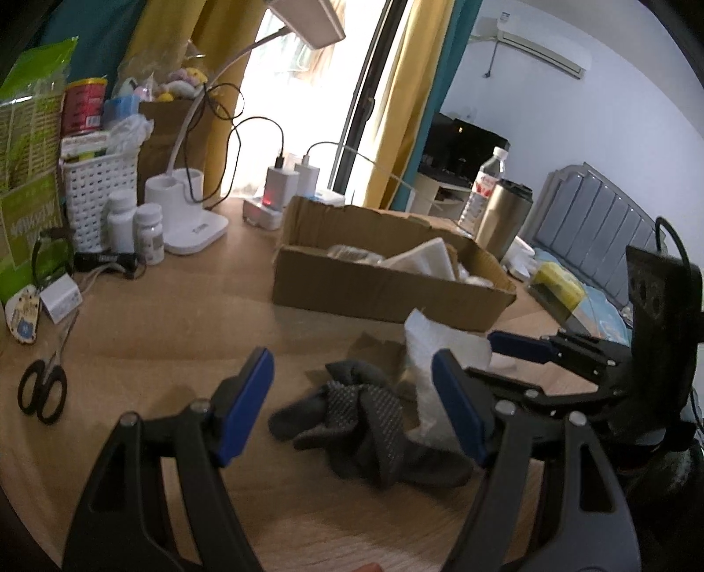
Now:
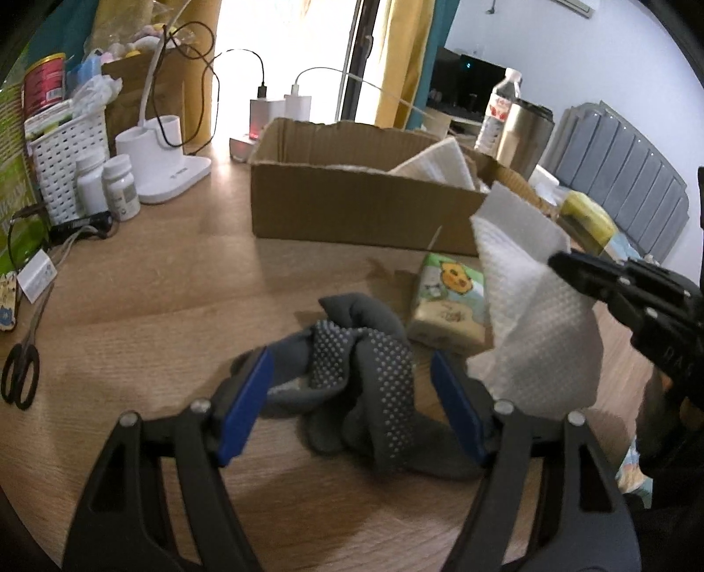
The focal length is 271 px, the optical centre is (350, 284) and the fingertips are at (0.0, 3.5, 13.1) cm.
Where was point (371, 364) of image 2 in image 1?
[372, 408]
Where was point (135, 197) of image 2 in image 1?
[162, 245]
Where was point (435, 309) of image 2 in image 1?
[417, 374]
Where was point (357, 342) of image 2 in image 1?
[360, 394]
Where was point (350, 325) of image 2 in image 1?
[352, 382]
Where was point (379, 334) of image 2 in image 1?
[375, 388]
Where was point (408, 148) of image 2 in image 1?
[400, 231]
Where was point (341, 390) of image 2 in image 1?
[353, 428]
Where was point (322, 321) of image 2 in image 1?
[331, 381]
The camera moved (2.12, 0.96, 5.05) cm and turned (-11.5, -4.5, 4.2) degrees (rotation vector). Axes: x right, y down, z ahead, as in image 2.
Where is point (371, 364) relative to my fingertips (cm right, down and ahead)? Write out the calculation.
Same point in image 1: (372, 408)
Lens distortion: too large to triangulate
Estimated depth ≈ 11.5 cm
Right of the camera = (x − centre x) × depth ÷ focal length = (371 − 350) × 11.5 ÷ 271 = 0.9 cm
Down from the camera = (y − centre y) × depth ÷ focal length = (364 − 284) × 11.5 ÷ 271 = 3.4 cm
Offset = (right, down, depth) − fingertips = (0.9, 3.4, 11.5) − (0.0, 3.5, 13.1) = (0.9, -0.1, -1.6) cm
Between the fingers? yes
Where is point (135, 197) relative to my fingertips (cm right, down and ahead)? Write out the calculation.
Same point in image 1: (162, 245)
Lens distortion: too large to triangulate
Estimated depth ≈ 19.2 cm
Right of the camera ≈ -21.0 cm
Down from the camera ≈ -8.6 cm
Offset = (right, down, depth) − fingertips = (-21.0, -8.6, 19.2) − (0.0, 3.5, 13.1) = (-21.0, -12.1, 6.1) cm
Between the fingers? no
